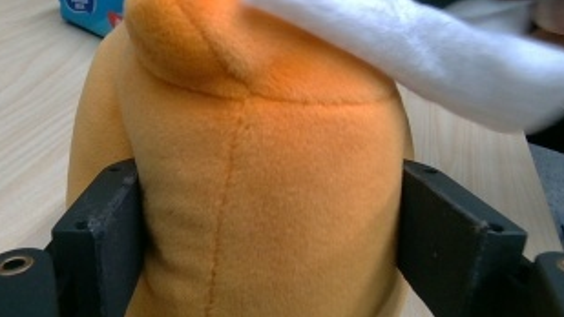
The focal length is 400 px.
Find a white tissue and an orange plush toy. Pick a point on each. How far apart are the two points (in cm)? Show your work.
White tissue: pixel (504, 79), depth ≈ 9.0 cm
Orange plush toy: pixel (256, 121), depth ≈ 7.0 cm
Difference in the image plane ≈ 5.9 cm
Depth difference = 9.0 − 7.0 = 2.0 cm
Distance = √(difference in the image plane² + depth difference²) = √(5.9² + 2.0²) = 6.2 cm
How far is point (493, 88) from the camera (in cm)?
9.2
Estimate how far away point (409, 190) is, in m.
0.087
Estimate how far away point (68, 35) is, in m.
0.325
